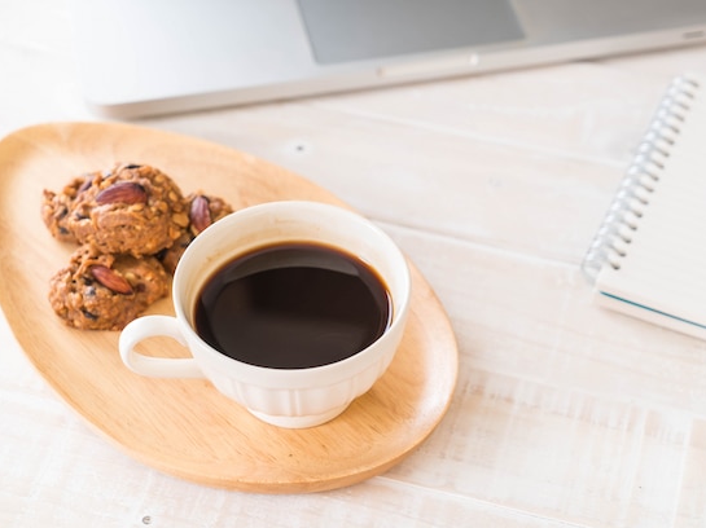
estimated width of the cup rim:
9.2 cm
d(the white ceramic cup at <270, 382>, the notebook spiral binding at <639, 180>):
24.1 cm
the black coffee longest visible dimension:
7.9 cm
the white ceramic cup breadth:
8.9 cm
